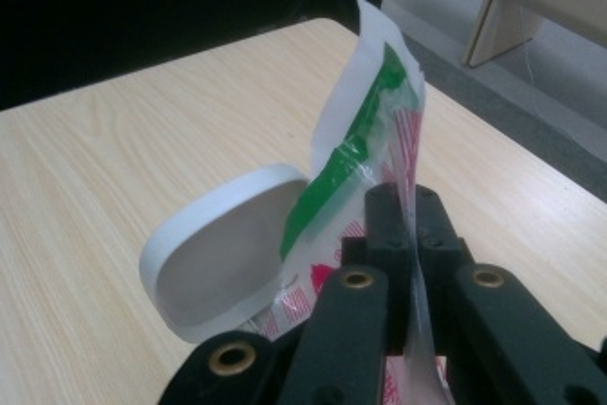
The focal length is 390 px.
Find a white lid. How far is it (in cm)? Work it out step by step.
Pixel: (210, 263)
Edges: (153, 303), (285, 218)
Apparent span = √((285 - 153)² + (303 - 218)²) = 157 px
Physical span ≈ 5.6 cm
Depth = focal length × physical span / apparent span = 390 × 5.6 / 157 = 13.9 cm
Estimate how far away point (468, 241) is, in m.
0.357
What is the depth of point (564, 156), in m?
1.483
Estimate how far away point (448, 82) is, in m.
1.688
